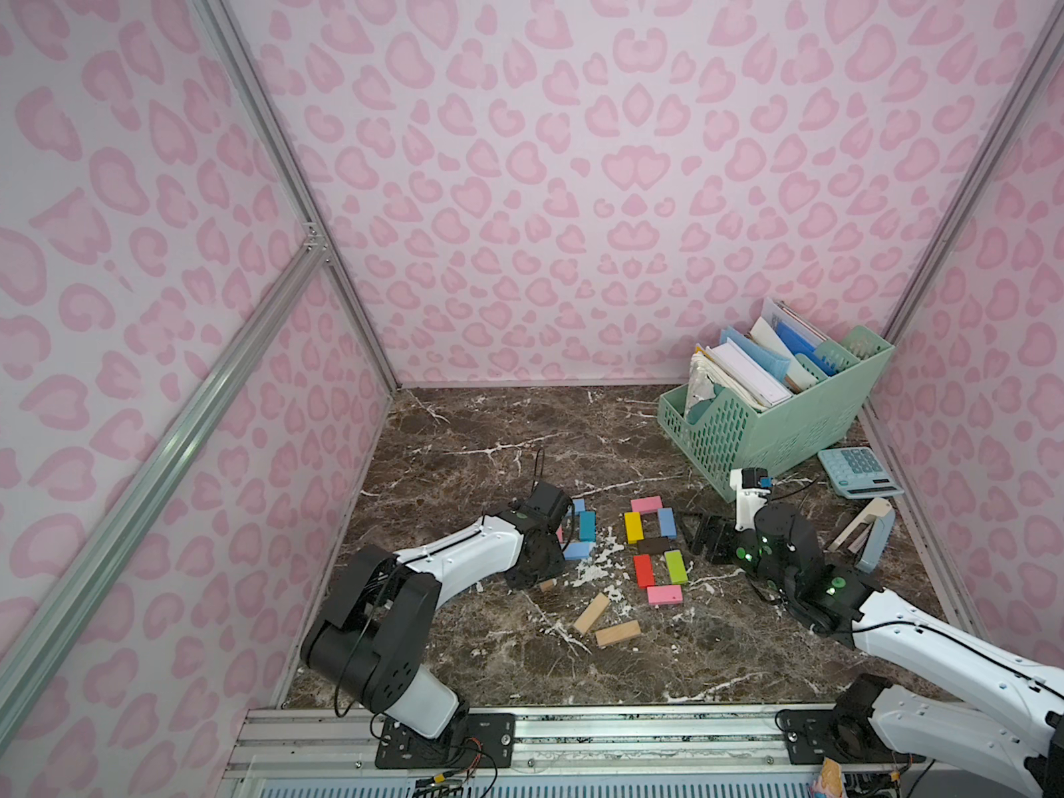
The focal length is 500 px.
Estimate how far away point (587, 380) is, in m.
1.243
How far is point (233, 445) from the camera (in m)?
0.769
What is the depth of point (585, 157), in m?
0.884
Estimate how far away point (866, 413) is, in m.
1.199
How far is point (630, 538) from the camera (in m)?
0.965
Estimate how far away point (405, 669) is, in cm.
46.8
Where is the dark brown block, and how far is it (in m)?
(648, 545), 0.949 m
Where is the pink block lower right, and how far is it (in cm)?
(661, 595), 88.8 cm
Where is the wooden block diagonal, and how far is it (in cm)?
(584, 623), 85.9 cm
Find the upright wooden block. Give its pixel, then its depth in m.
(624, 630), 0.844 m
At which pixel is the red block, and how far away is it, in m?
(644, 567), 0.922 m
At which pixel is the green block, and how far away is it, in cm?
(674, 559), 92.3 cm
